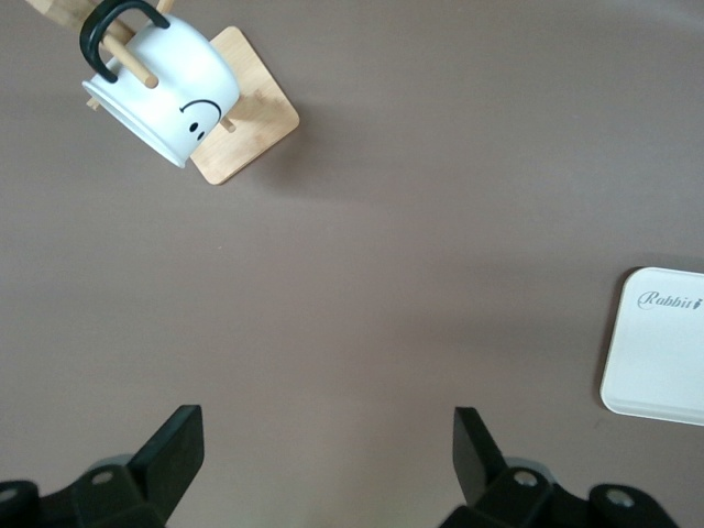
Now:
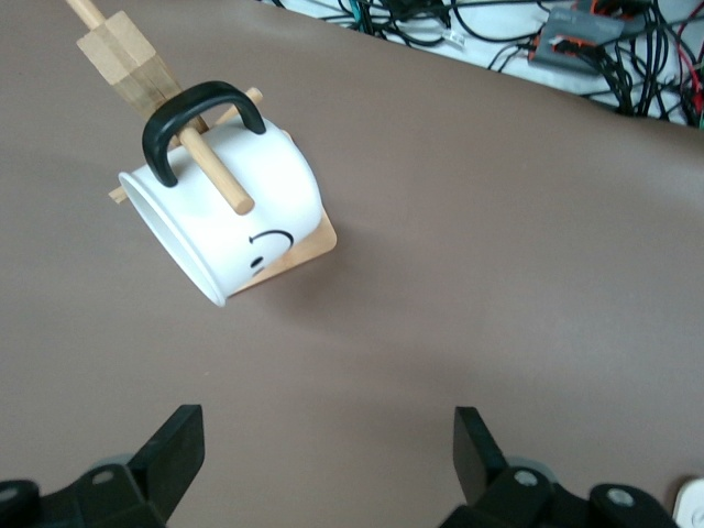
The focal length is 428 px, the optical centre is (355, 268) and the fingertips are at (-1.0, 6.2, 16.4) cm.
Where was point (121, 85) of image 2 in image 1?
[50, 12]
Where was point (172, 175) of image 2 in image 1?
[111, 74]
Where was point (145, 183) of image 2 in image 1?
[99, 85]
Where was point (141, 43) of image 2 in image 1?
out of view
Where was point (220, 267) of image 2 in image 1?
[164, 134]
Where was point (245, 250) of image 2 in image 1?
[179, 118]
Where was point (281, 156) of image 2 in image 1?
[185, 43]
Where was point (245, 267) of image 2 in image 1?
[186, 132]
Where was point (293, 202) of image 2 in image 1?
[207, 76]
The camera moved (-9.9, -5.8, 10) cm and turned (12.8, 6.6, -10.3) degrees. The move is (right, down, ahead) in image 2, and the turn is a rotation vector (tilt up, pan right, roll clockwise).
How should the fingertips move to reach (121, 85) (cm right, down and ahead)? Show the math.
In image 1: (50, 12)
Lens distortion: small
Corrected for the turn = (50, 12) rotated by (-12.8, -6.6, 10.3) degrees = (54, 62)
Disparity in x = 54 − 121 = -67 px
Pixels from centre = 54 − 355 = -301 px
Depth = (focal length × move right − pixels from centre × move ahead) ÷ disparity = (428 × (-9.9) − (-301) × 10) ÷ (-67) = (-4237.2 − (-3010)) ÷ (-67) = -1227.2 ÷ (-67) = 18.3 cm
Right of the camera ≈ -10.1 cm
Down from the camera ≈ -8.0 cm
From the fingertips = (right, down, depth) − fingertips = (-10.1, -8.0, 18.3) − (-1.0, 6.2, 16.4) = (-9.1, -14.2, 1.9) cm
Is that point where the fingertips would close? no
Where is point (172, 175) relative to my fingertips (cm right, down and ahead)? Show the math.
In image 1: (111, 74)
Lens distortion: small
Corrected for the turn = (111, 74) rotated by (-12.8, -6.6, 10.3) degrees = (96, 128)
Disparity in x = 96 − 172 = -76 px
Pixels from centre = 96 − 355 = -259 px
Depth = (focal length × move right − pixels from centre × move ahead) ÷ disparity = (428 × (-9.9) − (-259) × 10) ÷ (-76) = (-4237.2 − (-2590)) ÷ (-76) = -1647.2 ÷ (-76) = 21.7 cm
Right of the camera = (x − centre x) × depth ÷ focal length = (172 − 355) × 21.7 ÷ 428 = -9.3 cm
Down from the camera = (y − centre y) × depth ÷ focal length = (175 − 268) × 21.7 ÷ 428 = -4.7 cm
From the fingertips = (right, down, depth) − fingertips = (-9.3, -4.7, 21.7) − (-1.0, 6.2, 16.4) = (-8.3, -10.9, 5.3) cm
Is that point where the fingertips would close? no
